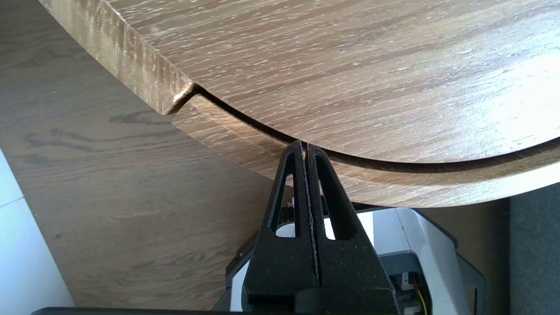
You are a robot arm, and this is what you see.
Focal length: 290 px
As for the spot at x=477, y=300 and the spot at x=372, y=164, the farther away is the spot at x=477, y=300.
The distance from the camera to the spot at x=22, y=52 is 64.0cm.
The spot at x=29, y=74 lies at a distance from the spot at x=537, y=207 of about 119.5cm.
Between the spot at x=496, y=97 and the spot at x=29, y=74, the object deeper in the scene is the spot at x=29, y=74.
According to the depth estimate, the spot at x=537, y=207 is 62.5cm from the camera.
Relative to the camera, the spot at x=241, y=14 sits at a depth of 12.0cm.
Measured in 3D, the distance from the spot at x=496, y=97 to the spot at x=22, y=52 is 88.2cm.
